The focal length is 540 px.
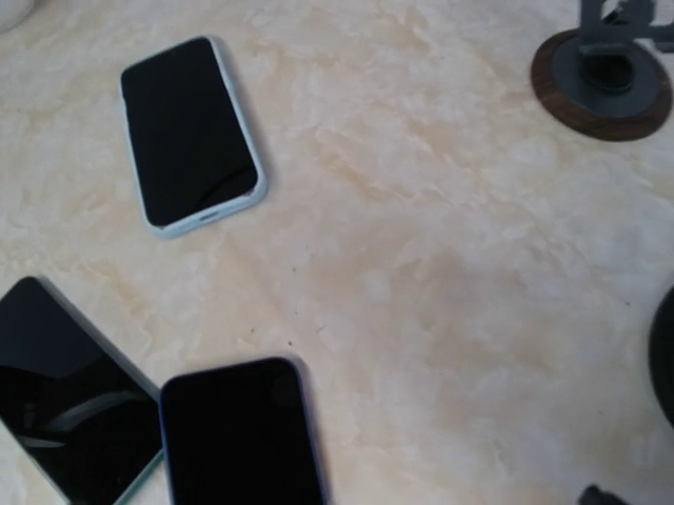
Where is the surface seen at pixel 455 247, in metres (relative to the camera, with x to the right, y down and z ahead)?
(0.066, -0.003, 0.282)

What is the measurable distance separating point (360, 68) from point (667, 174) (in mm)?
203

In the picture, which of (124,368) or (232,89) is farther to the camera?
(232,89)

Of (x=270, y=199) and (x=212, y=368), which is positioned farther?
(x=270, y=199)

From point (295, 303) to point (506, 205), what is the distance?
0.127 m

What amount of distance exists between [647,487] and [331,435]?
152mm

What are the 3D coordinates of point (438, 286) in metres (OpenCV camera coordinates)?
(0.055, 0.017, 0.274)

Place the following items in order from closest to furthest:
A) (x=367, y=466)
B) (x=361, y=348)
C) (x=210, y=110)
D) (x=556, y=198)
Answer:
(x=367, y=466), (x=361, y=348), (x=556, y=198), (x=210, y=110)

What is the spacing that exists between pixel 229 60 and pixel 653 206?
0.291 m

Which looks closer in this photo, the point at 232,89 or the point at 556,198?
the point at 556,198

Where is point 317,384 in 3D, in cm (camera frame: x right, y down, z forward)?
(-0.7, 6.5, 26.0)

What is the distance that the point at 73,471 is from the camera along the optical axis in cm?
24.6

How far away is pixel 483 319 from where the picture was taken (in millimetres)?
263

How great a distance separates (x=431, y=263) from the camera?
0.918ft

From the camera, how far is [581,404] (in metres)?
0.238

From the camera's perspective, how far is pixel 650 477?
219 mm

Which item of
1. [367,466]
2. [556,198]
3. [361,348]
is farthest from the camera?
[556,198]

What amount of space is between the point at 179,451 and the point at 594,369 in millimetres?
205

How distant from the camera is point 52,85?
384 mm

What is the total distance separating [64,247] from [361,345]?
195 millimetres

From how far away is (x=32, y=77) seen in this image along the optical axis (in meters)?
0.393

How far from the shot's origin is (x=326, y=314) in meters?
0.275

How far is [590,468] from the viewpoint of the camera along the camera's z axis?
0.739 ft
